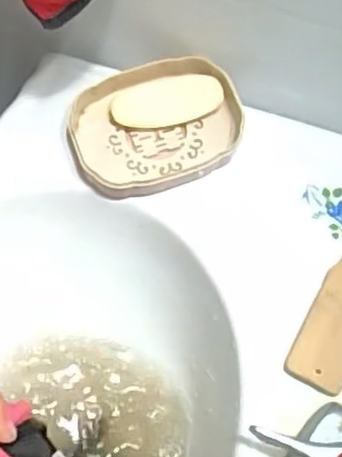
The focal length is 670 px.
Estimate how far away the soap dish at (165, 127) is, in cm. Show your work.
Opposite edges: (71, 154), (239, 99)
Actual span ≈ 14.0 cm
Span in the image = √((239 - 71)² + (154 - 99)²) = 177 px
Depth = focal length × actual span / span in the image = 670 × 14.0 / 177 = 53.0 cm
